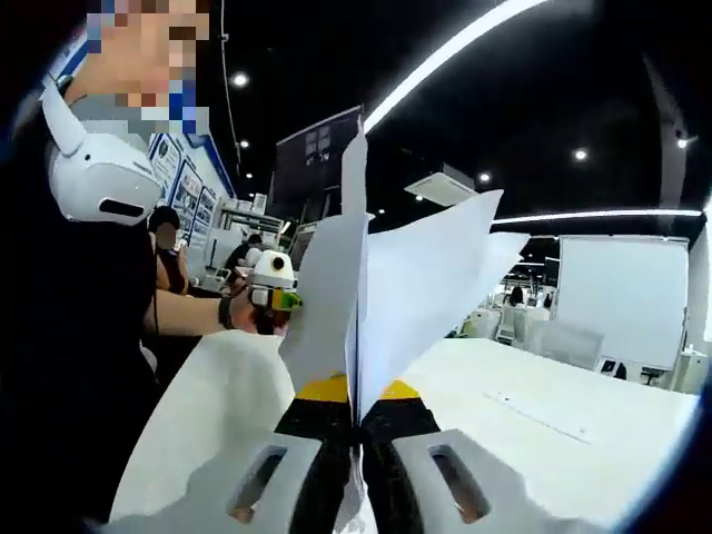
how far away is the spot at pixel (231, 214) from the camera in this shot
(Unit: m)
4.32 meters or so.
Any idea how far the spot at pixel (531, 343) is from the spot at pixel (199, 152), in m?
Approximately 3.74 meters.
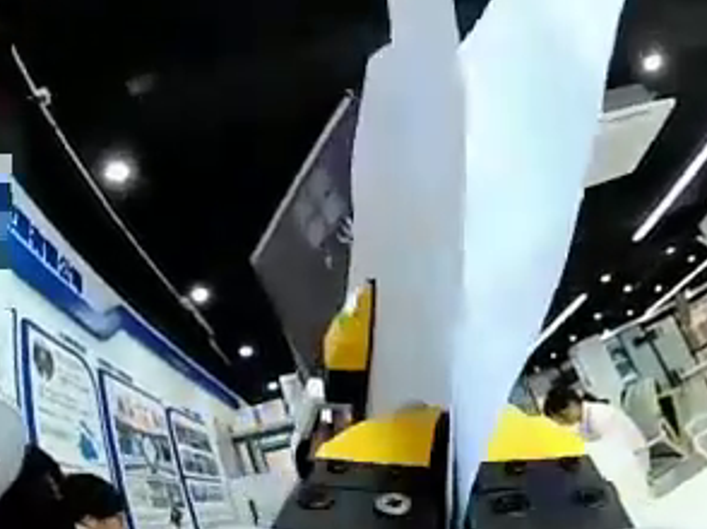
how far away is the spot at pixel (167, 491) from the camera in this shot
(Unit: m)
2.81 meters or so.
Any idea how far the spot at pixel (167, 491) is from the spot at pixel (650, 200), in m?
Approximately 5.01 meters.
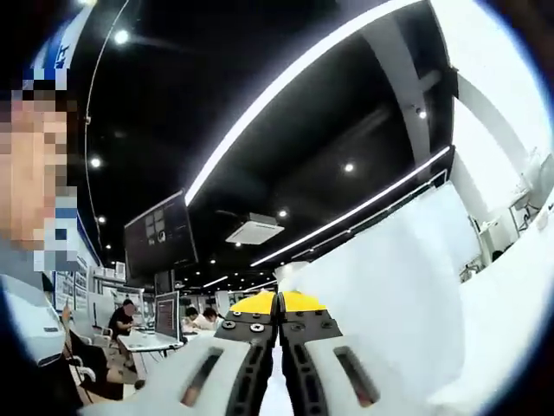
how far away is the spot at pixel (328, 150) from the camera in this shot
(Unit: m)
2.71 meters or so.
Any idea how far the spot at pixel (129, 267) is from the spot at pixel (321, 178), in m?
Approximately 3.14 meters.
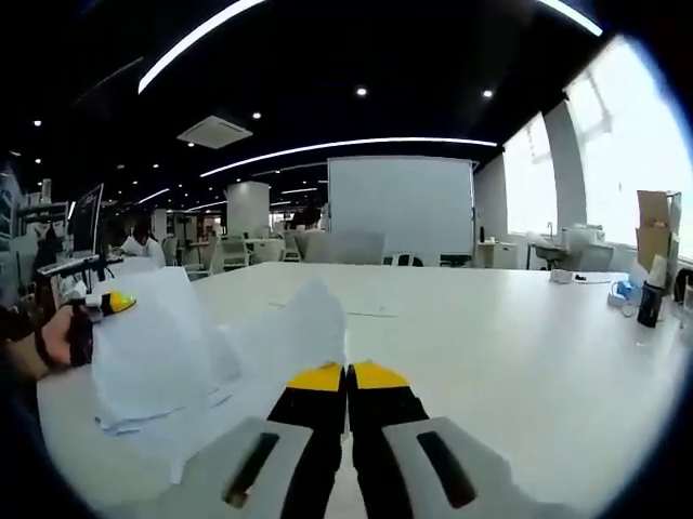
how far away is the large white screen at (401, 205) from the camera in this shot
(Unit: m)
1.28 meters or so.
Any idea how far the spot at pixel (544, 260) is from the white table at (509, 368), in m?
Approximately 2.94 meters.
